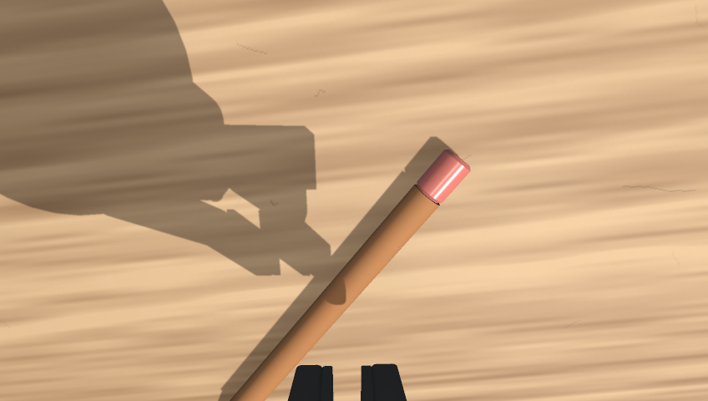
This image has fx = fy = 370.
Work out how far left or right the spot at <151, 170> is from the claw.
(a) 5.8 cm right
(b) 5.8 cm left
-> b
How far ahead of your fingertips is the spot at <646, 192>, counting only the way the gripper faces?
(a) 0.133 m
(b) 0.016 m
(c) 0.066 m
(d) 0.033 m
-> d
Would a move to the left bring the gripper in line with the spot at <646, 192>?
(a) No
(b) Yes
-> a
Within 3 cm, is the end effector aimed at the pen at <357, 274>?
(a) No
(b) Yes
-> b
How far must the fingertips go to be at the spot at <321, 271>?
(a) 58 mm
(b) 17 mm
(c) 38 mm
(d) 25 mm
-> c
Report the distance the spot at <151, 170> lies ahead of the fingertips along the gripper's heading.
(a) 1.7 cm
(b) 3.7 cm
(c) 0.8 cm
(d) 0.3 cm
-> b
